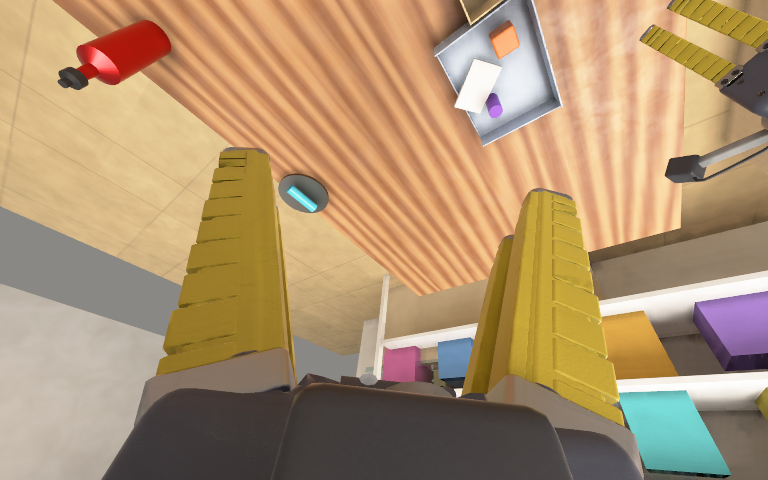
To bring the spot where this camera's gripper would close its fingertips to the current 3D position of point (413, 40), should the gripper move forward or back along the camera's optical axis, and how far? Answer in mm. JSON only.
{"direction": "forward", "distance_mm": 371}

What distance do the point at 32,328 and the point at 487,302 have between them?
6.430 meters

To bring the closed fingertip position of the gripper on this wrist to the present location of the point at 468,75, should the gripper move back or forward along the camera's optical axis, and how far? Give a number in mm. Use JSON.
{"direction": "forward", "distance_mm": 389}

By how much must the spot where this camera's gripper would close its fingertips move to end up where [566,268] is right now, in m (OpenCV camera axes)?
(0.053, 0.028, -0.056)

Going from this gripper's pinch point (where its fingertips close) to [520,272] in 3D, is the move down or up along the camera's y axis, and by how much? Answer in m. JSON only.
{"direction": "down", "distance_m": 0.029}

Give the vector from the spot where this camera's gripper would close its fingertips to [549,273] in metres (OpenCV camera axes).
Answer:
(0.047, 0.029, -0.058)

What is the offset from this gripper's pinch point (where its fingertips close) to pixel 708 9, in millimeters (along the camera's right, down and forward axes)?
(307, -203, 120)

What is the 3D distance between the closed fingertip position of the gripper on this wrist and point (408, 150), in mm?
591

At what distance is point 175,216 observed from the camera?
7.671 feet

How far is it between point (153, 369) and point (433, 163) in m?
6.305

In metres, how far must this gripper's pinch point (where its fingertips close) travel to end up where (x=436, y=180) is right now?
0.647

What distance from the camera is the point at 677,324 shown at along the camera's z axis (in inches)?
63.12

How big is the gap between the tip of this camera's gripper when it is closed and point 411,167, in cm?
61.8

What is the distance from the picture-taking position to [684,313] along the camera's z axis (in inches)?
59.15

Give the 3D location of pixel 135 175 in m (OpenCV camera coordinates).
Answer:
(-1.815, -0.471, 2.014)

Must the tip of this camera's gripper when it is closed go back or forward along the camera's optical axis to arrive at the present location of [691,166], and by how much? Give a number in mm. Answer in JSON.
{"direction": "forward", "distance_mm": 143}

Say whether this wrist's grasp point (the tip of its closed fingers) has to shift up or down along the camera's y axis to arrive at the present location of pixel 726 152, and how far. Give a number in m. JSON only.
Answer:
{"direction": "up", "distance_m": 0.067}

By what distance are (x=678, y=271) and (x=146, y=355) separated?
276.11 inches

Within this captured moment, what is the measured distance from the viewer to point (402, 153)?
0.705 metres

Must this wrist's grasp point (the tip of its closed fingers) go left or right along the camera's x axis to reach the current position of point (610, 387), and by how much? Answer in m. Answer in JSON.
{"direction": "right", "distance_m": 0.045}
